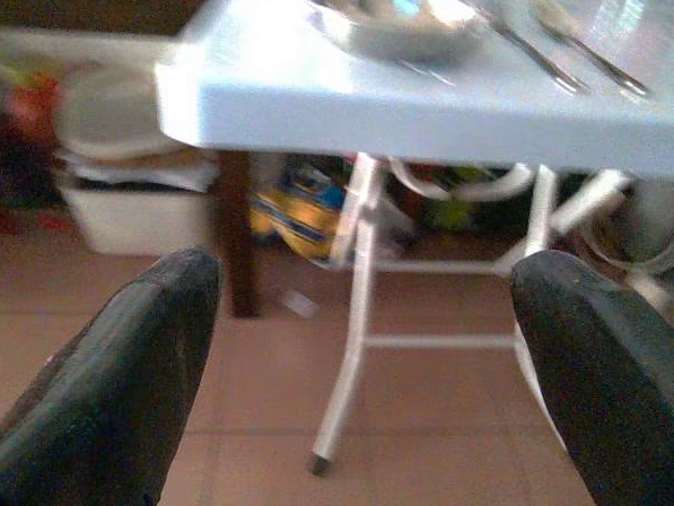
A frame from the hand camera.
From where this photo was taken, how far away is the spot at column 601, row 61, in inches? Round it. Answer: 16 in
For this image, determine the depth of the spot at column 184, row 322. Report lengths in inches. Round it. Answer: 3 in
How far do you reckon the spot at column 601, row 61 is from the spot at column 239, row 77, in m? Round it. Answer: 0.32 m
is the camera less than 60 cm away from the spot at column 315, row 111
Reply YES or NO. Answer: YES
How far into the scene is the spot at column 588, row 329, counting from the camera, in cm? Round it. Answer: 7 cm
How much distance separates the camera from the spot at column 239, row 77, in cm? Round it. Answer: 28 cm
